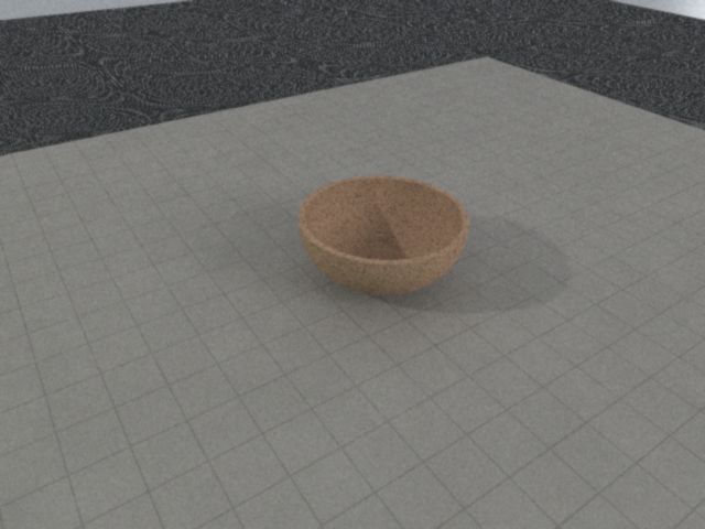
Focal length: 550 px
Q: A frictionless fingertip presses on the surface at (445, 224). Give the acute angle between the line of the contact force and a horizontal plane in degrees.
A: 20
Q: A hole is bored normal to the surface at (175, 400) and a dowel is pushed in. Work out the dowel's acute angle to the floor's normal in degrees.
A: 0
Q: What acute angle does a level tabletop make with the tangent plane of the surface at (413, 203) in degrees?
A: 73
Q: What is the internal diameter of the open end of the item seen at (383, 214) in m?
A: 0.112
